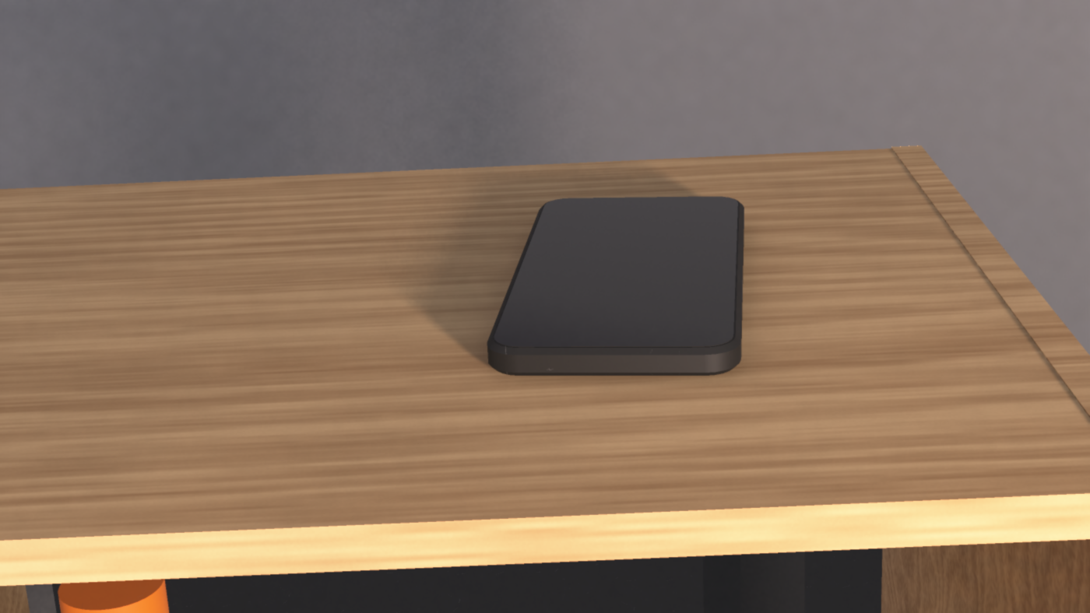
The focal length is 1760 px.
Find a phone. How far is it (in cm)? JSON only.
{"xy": [625, 289], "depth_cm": 50.3}
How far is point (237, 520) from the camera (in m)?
0.39
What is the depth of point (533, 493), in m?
0.40
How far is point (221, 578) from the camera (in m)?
3.14
